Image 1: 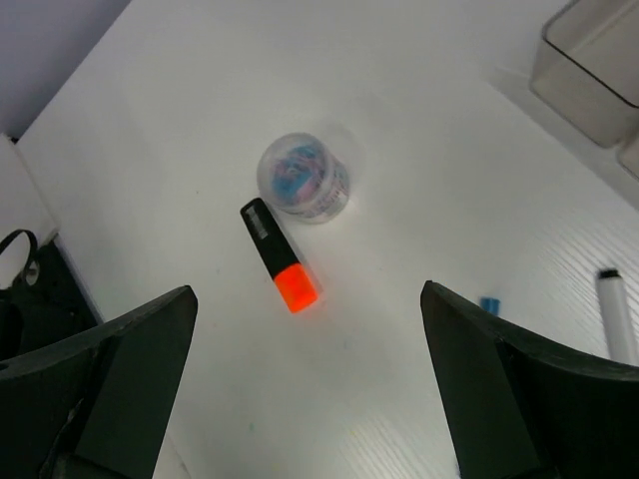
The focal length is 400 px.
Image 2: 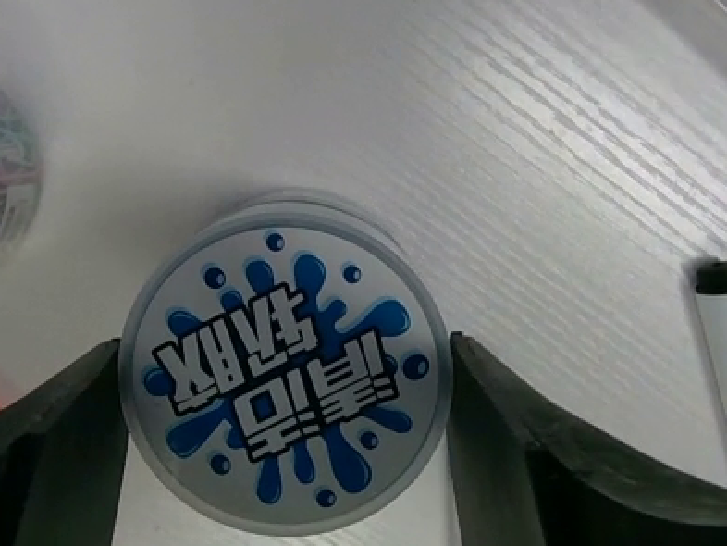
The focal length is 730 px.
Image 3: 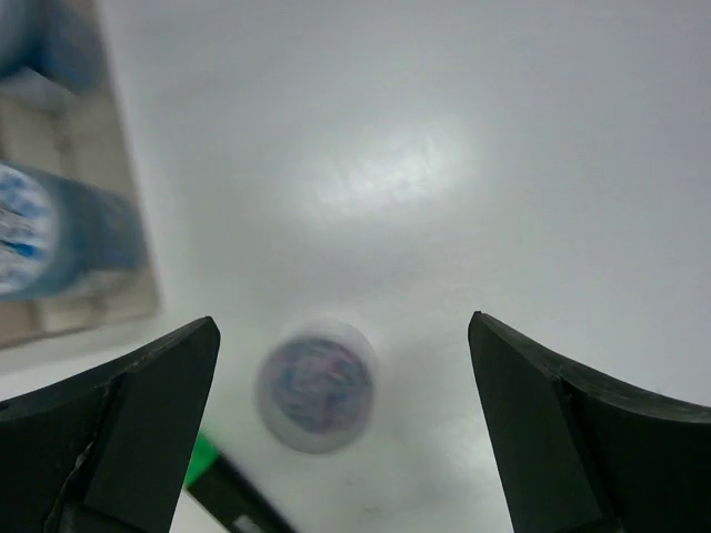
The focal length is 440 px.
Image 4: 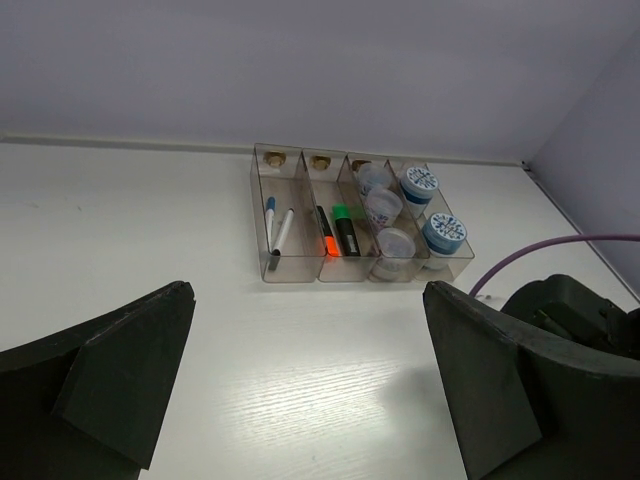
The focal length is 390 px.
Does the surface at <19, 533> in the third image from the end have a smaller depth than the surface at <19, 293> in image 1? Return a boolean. True
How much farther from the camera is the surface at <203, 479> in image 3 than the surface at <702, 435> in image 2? 1.4 inches
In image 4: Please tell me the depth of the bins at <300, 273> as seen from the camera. 20.9 inches
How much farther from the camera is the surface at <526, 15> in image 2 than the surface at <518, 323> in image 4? 4.0 inches
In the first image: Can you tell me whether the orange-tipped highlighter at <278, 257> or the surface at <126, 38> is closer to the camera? The orange-tipped highlighter at <278, 257>
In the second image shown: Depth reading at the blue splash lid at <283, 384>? 5.4 inches
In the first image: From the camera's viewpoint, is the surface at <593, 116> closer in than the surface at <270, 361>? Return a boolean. True
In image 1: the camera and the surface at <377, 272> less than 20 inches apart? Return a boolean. True
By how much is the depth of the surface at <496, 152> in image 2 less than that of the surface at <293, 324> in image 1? 4.9 inches
